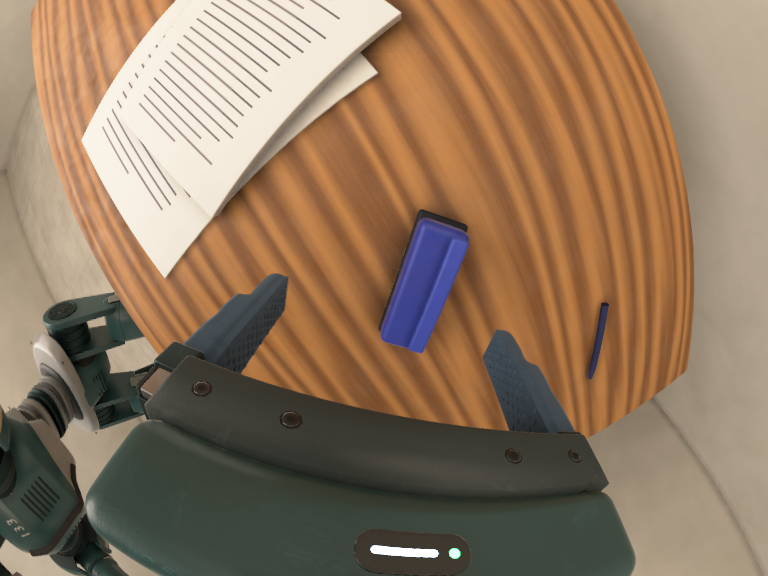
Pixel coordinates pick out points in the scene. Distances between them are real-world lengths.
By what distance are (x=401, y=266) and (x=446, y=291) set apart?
6.0 centimetres

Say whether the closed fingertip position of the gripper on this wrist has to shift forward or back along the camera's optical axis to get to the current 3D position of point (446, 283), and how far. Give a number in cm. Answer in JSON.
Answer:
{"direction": "forward", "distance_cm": 12.9}

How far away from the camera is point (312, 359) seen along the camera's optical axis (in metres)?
0.385

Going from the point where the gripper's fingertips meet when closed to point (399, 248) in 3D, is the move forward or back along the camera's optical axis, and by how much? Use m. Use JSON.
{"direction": "forward", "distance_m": 0.169}

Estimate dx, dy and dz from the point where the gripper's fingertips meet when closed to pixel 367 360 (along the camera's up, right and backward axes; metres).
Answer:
(-0.077, -0.025, -0.229)

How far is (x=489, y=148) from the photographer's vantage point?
27.4 cm

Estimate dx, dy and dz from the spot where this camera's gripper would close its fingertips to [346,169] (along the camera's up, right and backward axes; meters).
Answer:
(0.139, -0.042, -0.138)

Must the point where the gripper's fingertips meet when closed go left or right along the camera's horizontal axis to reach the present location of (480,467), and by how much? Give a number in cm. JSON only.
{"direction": "right", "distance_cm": 1.7}

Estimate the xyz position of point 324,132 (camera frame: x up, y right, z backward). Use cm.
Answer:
(16.0, -6.1, -27.5)

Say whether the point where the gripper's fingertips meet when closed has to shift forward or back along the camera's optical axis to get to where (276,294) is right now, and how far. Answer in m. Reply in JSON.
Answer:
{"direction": "back", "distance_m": 0.022}

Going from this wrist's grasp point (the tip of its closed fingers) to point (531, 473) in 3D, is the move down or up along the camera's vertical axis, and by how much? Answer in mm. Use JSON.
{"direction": "down", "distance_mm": 25}

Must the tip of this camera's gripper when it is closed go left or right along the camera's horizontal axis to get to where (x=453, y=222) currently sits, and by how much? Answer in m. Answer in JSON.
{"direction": "right", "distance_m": 0.067}

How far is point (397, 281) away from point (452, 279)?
0.221 feet

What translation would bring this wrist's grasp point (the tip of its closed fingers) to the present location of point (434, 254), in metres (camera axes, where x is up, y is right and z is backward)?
(0.048, 0.044, -0.127)

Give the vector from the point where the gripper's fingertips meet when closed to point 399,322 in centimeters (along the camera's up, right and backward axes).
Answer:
(-1.9, 1.2, -15.7)

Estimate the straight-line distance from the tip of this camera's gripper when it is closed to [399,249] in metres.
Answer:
0.180

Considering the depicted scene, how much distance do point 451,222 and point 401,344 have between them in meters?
0.140

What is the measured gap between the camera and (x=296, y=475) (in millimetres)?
44

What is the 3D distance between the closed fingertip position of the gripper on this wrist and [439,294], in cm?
14.3

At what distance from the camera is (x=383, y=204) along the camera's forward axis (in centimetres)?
30.3
